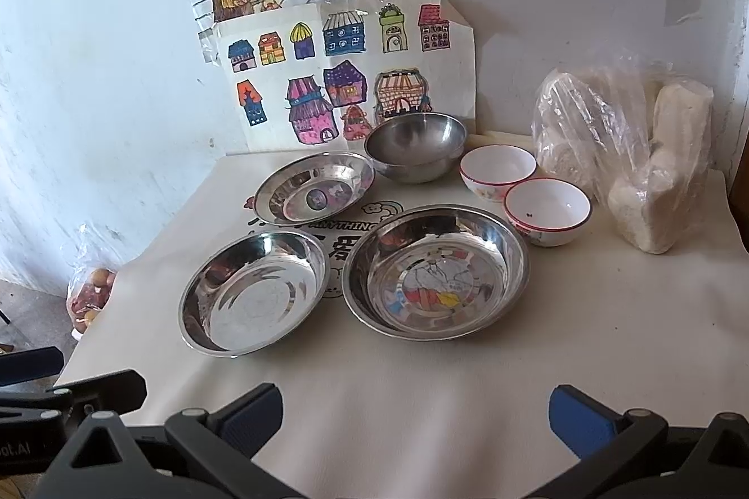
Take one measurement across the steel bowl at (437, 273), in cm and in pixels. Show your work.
Physical size ≈ 16.4 cm
Edges: (342, 273), (528, 273)
Size in the image = 528 - 342 = 186 px
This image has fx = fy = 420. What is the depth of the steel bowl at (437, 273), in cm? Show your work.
Distance from the camera = focal length * physical size / size in the image = 420 * 16.4 / 186 = 37.0 cm
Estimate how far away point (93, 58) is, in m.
0.527
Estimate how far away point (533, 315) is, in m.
0.350
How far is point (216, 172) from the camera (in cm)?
61.3
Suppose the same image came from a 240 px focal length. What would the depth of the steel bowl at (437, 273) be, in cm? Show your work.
Distance from the camera = focal length * physical size / size in the image = 240 * 16.4 / 186 = 21.2 cm
